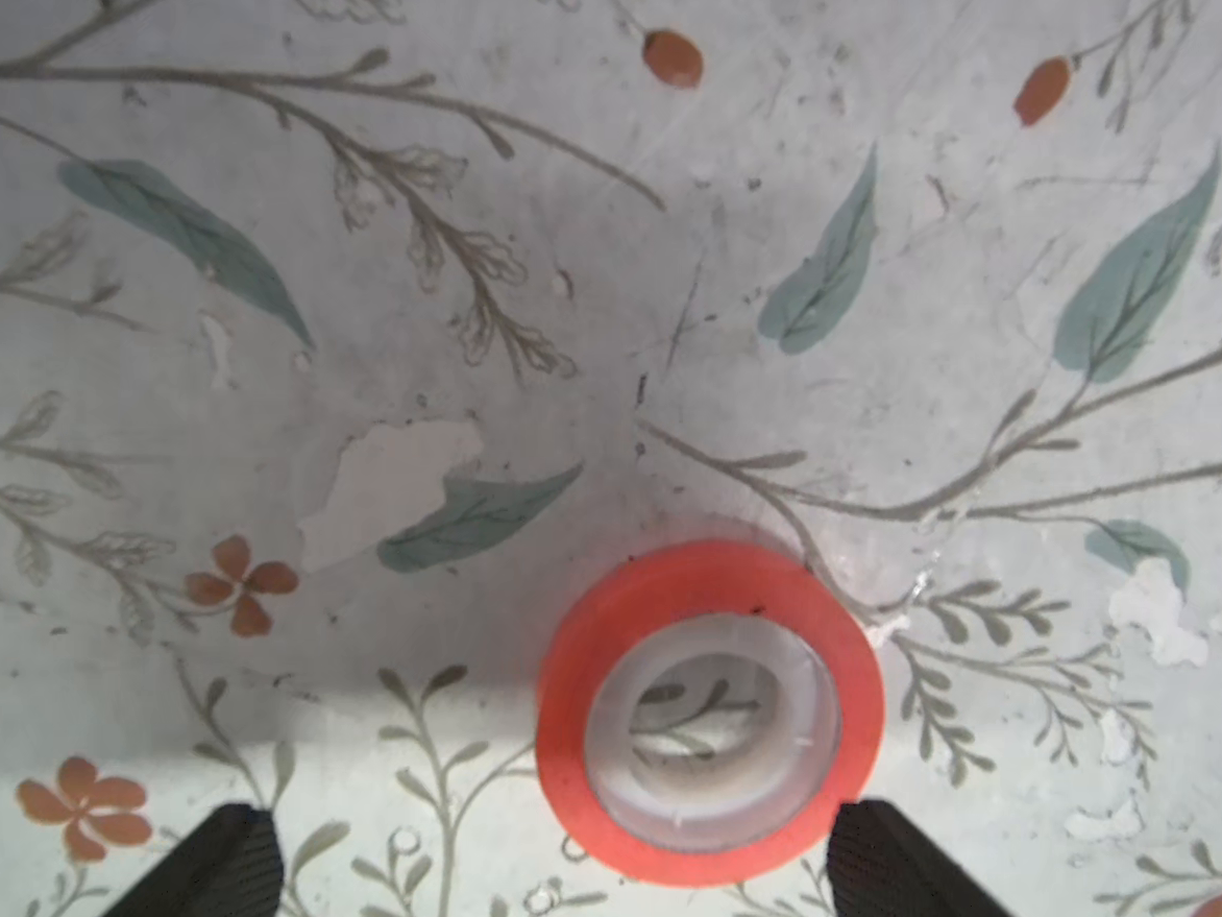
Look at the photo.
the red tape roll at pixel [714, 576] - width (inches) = 2
